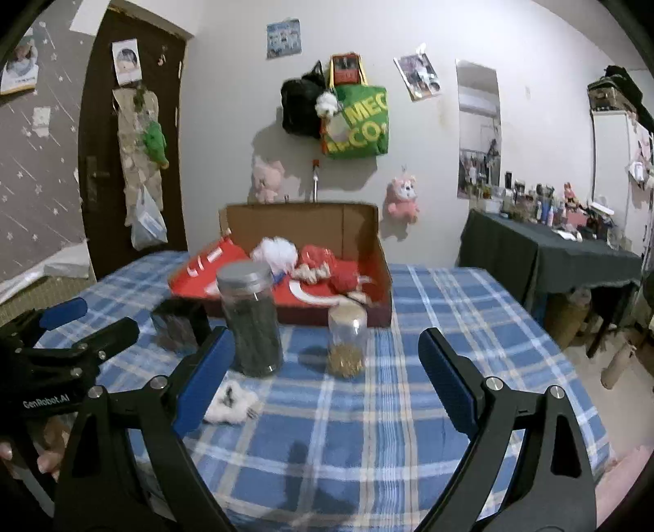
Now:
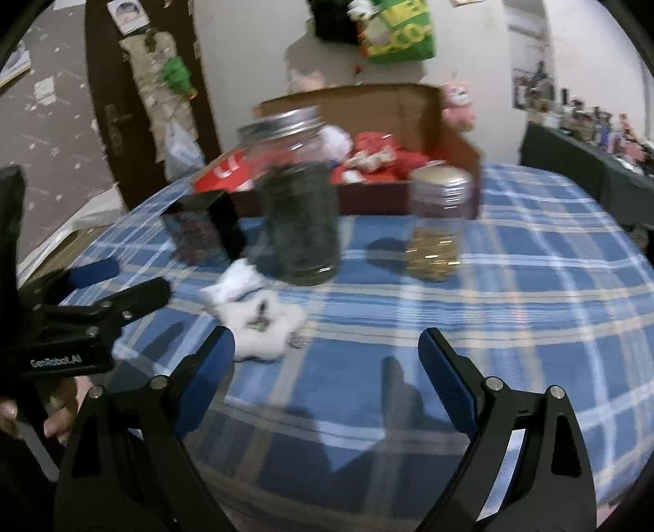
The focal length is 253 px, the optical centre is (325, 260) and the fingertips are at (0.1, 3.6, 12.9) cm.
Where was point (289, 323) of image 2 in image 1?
[247, 403]
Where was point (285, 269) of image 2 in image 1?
[243, 366]
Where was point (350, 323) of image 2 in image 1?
[286, 405]
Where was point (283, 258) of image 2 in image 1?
[242, 358]
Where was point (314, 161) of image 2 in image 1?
[265, 295]
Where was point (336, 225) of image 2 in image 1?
[279, 335]
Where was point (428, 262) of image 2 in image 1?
[342, 367]
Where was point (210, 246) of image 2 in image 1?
[187, 341]
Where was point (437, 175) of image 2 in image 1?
[346, 314]
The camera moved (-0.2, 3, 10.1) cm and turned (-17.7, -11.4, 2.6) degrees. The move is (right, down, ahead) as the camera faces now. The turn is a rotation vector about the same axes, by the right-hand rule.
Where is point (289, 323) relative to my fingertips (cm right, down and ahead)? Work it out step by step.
Same point in image 1: (247, 403)
Lens distortion: too large to triangulate
Depth by eye ≈ 15.6 cm
Right of the camera = (x - centre x) · depth / focal length = (289 - 325) · 15.6 / 253 = -2.2 cm
Down from the camera = (y - centre y) · depth / focal length = (323 - 260) · 15.6 / 253 = 3.9 cm
From the fingertips = (right, down, depth) - fingertips = (-2.2, 3.9, 15.6) - (0.1, 3.6, 12.9) = (-2.3, 0.3, 2.7) cm
Between the fingers? no
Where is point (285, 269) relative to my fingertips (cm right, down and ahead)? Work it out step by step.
Same point in image 1: (243, 366)
Lens distortion: too large to triangulate
Depth by eye ≈ 19.8 cm
Right of the camera = (x - centre x) · depth / focal length = (285 - 325) · 19.8 / 253 = -3.1 cm
Down from the camera = (y - centre y) · depth / focal length = (269 - 260) · 19.8 / 253 = 0.7 cm
From the fingertips = (right, down, depth) - fingertips = (-3.1, 0.7, 19.8) - (0.1, 3.6, 12.9) = (-3.2, -2.9, 6.9) cm
Between the fingers? no
